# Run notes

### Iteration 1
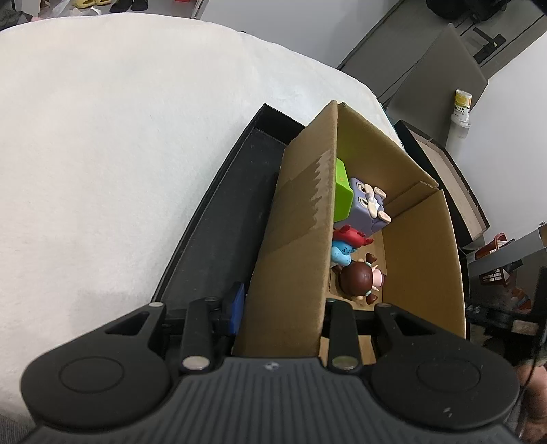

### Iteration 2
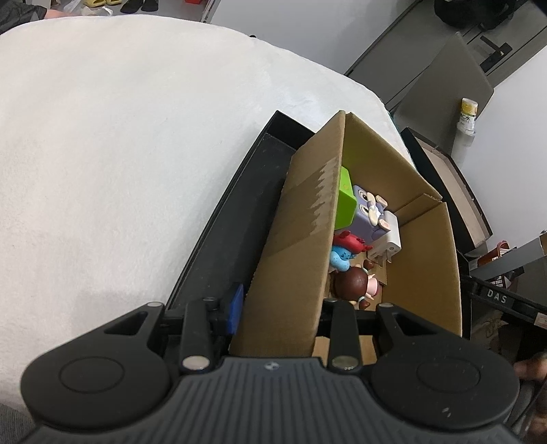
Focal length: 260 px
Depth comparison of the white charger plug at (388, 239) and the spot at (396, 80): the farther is the spot at (396, 80).
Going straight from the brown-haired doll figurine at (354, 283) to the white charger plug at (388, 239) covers 67 mm.
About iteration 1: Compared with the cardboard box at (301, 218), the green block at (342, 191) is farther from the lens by 64 mm.
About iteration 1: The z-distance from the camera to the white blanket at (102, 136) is 182 mm.
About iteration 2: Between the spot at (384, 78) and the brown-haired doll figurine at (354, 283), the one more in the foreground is the brown-haired doll figurine at (354, 283).
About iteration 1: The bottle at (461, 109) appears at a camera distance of 612 mm.
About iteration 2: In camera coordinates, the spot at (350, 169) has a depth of 236 mm.
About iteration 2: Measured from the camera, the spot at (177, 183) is 207 mm away.
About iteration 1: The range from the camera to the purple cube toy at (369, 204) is 228 mm.
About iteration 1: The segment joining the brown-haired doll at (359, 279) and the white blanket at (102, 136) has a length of 258 mm.
